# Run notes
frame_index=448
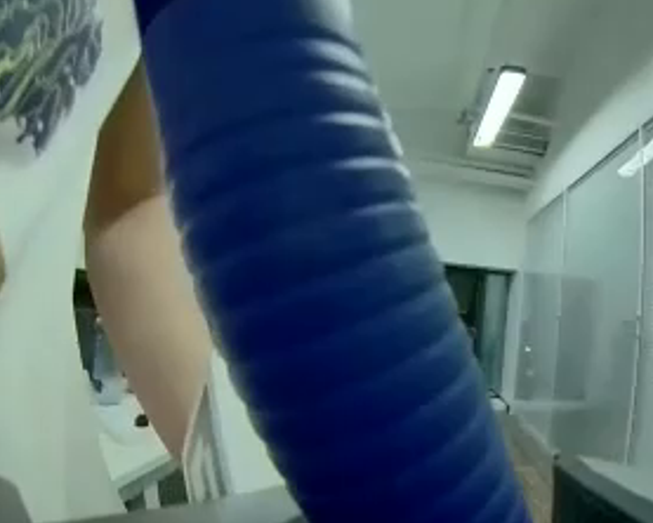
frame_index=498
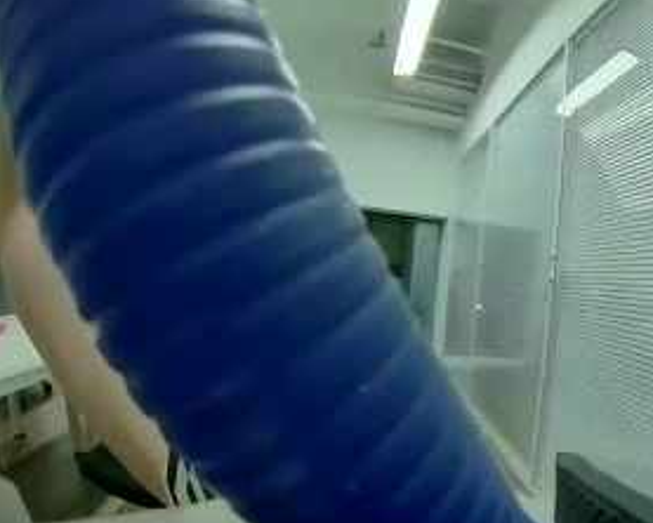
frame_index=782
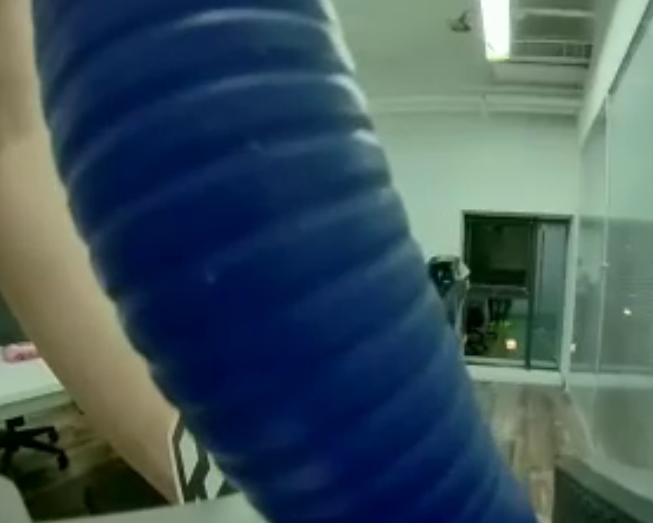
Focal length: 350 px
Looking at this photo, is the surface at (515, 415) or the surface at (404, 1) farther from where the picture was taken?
surface at (404, 1)
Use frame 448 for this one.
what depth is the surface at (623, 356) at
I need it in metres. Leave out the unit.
1.51
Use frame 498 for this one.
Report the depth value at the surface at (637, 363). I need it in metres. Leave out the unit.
0.79
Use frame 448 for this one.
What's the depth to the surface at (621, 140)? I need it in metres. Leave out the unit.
1.75
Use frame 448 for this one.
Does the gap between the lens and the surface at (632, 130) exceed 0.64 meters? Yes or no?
yes
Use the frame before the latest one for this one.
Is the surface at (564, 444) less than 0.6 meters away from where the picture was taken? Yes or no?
no
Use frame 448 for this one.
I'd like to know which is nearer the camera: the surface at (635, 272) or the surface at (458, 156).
surface at (635, 272)
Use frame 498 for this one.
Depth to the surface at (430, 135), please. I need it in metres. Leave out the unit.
4.15
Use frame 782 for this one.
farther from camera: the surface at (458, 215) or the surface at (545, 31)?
surface at (458, 215)
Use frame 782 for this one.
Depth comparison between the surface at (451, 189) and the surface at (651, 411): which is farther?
surface at (451, 189)
